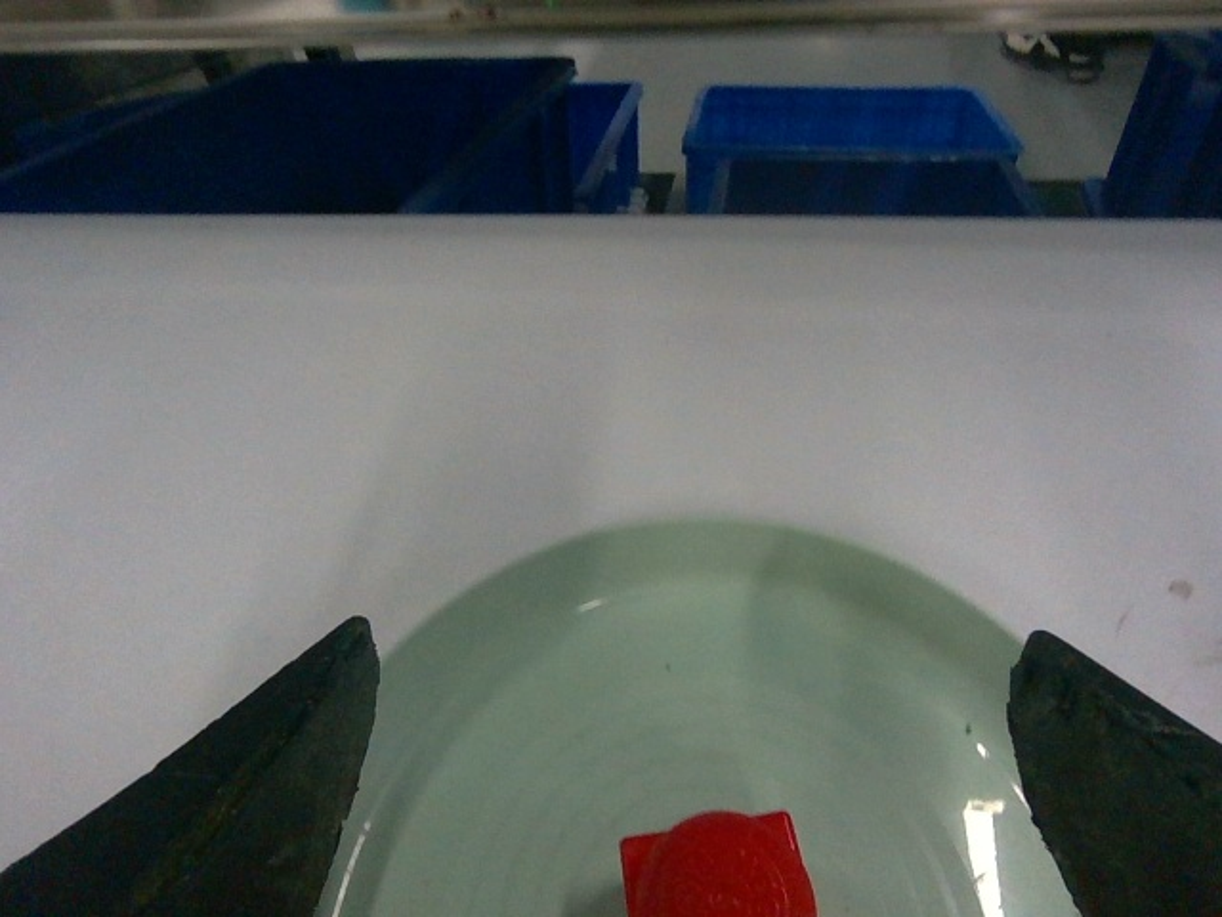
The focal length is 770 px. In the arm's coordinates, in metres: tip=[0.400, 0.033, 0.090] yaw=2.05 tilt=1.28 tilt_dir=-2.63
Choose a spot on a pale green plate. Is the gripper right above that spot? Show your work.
Pale green plate: pixel (646, 677)
Going straight down, the gripper lands at: (696, 866)
Gap right in the image ≈ -0.010 m
Gap up in the image ≈ 0.045 m
Image right, in the arm's axes = (cos(yaw), sin(yaw)) = (cos(2.05), sin(2.05)) = (-0.461, 0.887)
Image up, in the arm's axes = (-sin(yaw), cos(yaw)) = (-0.887, -0.461)
Move = gap right × image right + gap up × image up = -0.010 × (-0.461, 0.887) + 0.045 × (-0.887, -0.461) = (-0.035, -0.030) m
Goal = tip + move = (0.400, 0.033) + (-0.035, -0.030) = (0.365, 0.003) m
Length of the move = √((-0.035)² + (-0.030)²) = 0.046 m
Lined up (within 0.02 m)? 0.046 ≥ 0.02, so no
